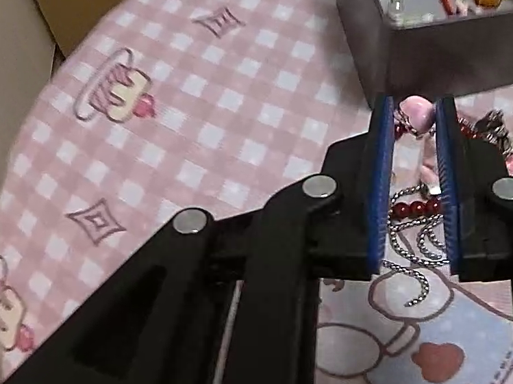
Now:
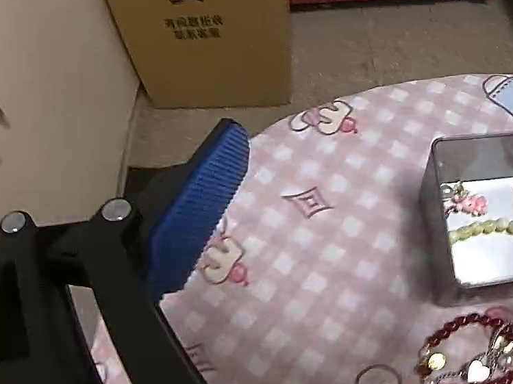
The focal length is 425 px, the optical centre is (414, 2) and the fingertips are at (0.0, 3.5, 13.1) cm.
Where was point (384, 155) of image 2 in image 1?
out of view
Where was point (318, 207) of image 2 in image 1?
[230, 25]
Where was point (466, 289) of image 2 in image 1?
[407, 34]
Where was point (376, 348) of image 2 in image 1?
[308, 166]
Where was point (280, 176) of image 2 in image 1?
[188, 3]
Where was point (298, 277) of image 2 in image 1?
[212, 98]
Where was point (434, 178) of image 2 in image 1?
out of view
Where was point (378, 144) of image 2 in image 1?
out of view
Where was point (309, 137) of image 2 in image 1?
out of view
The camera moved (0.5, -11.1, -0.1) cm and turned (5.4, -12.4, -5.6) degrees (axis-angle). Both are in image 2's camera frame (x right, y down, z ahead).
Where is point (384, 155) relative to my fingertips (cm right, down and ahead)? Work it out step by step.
In image 1: out of view, so can't triangulate
Depth ≈ 30.0 cm
Right of the camera ≈ -2.2 cm
Down from the camera ≈ 11.3 cm
Offset = (right, down, depth) - fingertips = (-2.2, 11.3, 30.0) - (0.0, 3.5, 13.1) = (-2.2, 7.8, 16.9) cm
Would closing now pinch that exact spot? no
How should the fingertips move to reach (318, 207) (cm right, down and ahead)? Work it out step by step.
In image 1: (230, 25)
Lens distortion: too large to triangulate
Depth ≈ 26.0 cm
Right of the camera ≈ -6.6 cm
Down from the camera ≈ 14.0 cm
Offset = (right, down, depth) - fingertips = (-6.6, 14.0, 26.0) - (0.0, 3.5, 13.1) = (-6.6, 10.5, 12.9) cm
Would closing now pinch that exact spot? no
